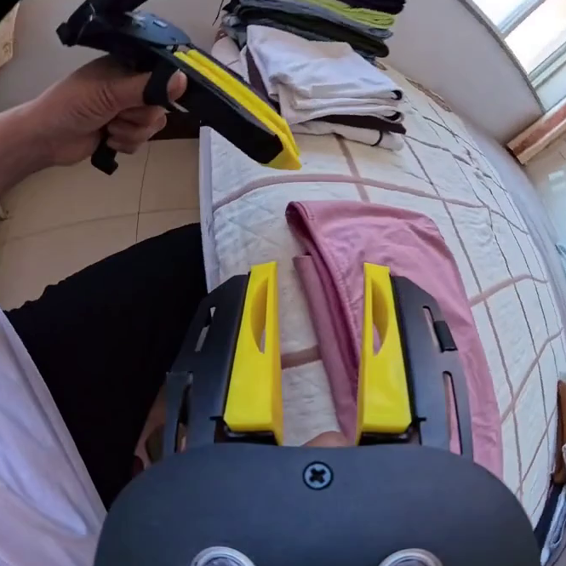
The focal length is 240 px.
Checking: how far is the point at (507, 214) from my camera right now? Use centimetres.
52.9
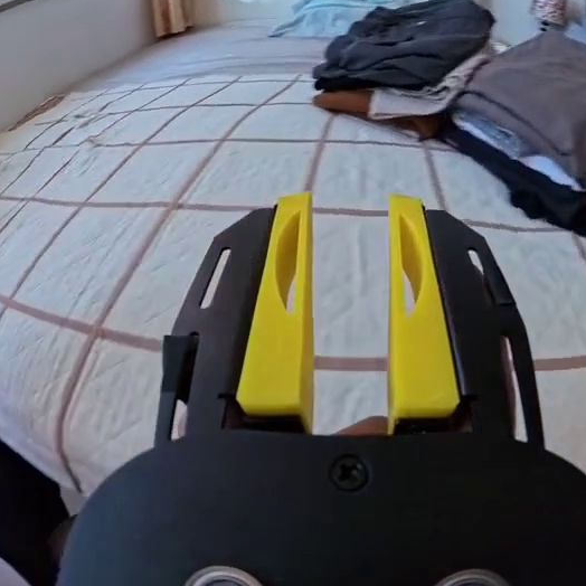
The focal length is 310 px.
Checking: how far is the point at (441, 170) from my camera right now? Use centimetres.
44.1
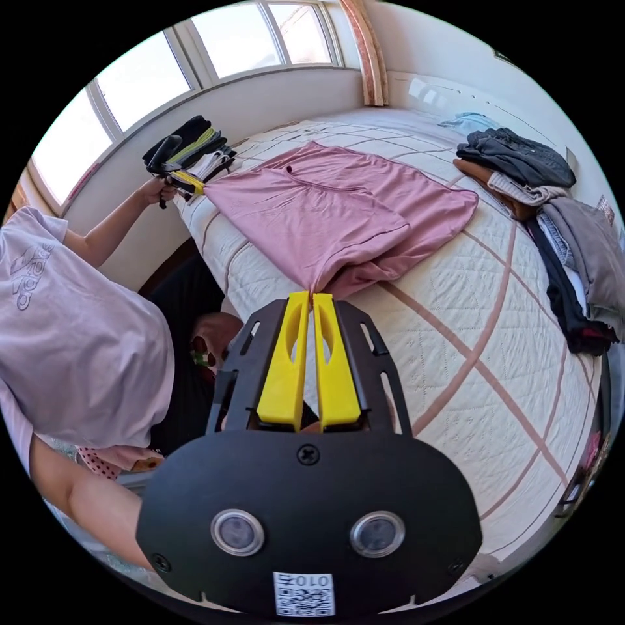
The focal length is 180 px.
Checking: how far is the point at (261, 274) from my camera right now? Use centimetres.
28.9
